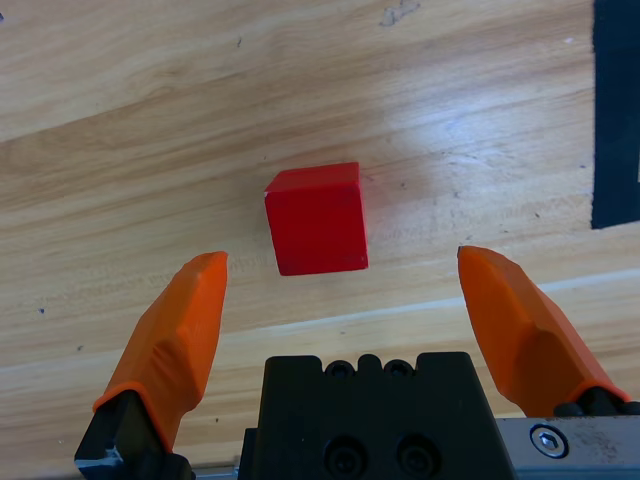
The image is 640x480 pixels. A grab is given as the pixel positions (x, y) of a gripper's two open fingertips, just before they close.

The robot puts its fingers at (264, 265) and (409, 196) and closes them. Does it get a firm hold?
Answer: Yes

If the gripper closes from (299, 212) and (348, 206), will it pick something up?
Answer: No

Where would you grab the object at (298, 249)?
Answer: [[261, 216], [389, 202]]

